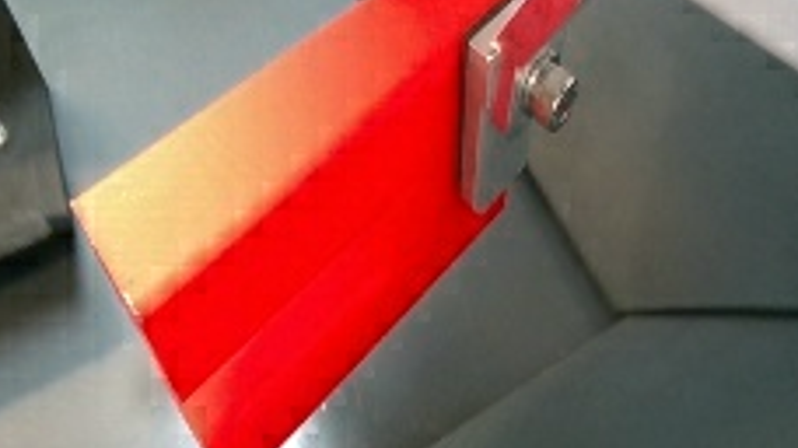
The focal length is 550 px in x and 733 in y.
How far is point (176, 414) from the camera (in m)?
0.218
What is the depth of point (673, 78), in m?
0.232
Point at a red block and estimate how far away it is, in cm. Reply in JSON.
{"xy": [260, 250], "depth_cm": 10.5}
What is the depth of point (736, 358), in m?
0.191
